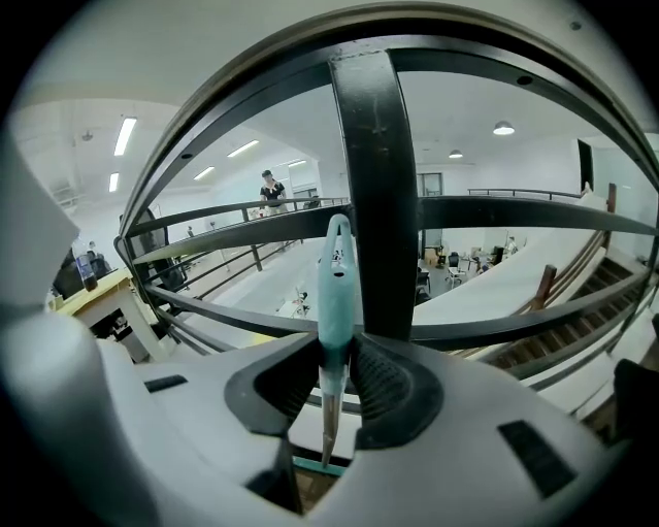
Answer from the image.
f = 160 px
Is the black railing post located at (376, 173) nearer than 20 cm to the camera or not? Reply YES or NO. YES.
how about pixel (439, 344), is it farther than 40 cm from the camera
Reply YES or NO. NO.
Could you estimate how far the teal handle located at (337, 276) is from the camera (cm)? 8.8 cm.
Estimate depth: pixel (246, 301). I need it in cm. Roughly 146.8 cm.
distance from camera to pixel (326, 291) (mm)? Looks like 89 mm.
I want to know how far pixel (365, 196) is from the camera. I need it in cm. Estimated at 13.2 cm.
